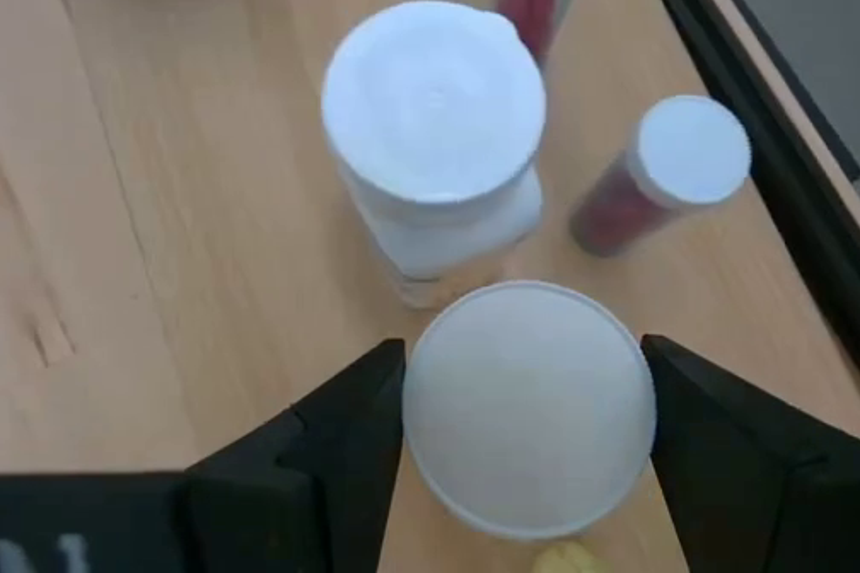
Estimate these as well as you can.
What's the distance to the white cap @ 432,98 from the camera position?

96 mm.

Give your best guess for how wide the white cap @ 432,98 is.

39 mm.

